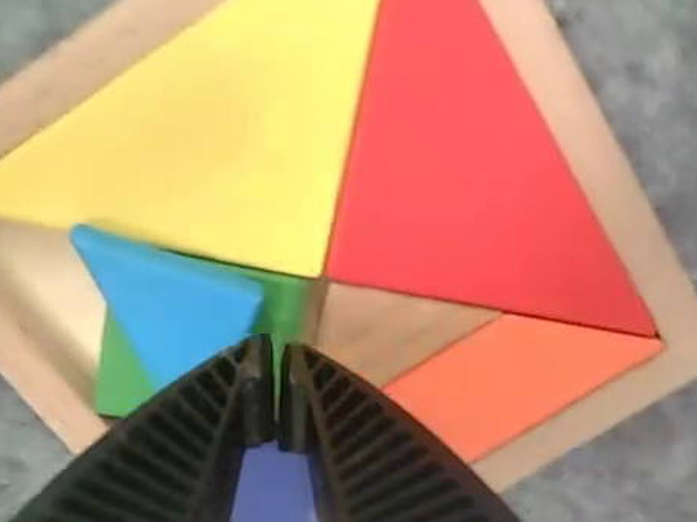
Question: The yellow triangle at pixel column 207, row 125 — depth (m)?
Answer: 0.12 meters

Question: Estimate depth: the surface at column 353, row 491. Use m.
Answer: 0.09 meters

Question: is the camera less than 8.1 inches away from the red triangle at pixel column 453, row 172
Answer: Yes

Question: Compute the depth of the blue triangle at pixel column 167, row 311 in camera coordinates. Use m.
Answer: 0.12 meters

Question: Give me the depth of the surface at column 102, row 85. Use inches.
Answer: 5 inches

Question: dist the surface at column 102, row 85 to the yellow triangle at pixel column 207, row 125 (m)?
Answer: 0.02 meters

